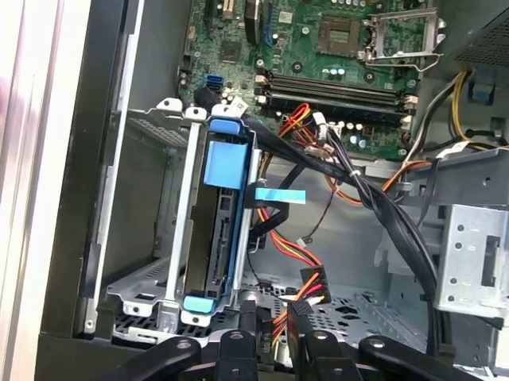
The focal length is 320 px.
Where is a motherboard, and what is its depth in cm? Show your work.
Pixel: (334, 47)
Endpoints: (183, 57), (418, 81)
Size in the image = sqrt((418 - 183)**2 + (81 - 57)**2) = 236 px
True size ~ 24.2 cm
Distance = focal length * true size / size in the image = 320 * 24.2 / 236 = 32.8 cm
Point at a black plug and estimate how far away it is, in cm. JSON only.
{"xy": [323, 281], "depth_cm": 20.4}
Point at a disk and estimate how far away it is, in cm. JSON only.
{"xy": [216, 225], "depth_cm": 19.0}
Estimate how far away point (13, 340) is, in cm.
18.0
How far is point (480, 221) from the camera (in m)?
0.175
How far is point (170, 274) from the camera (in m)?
0.189
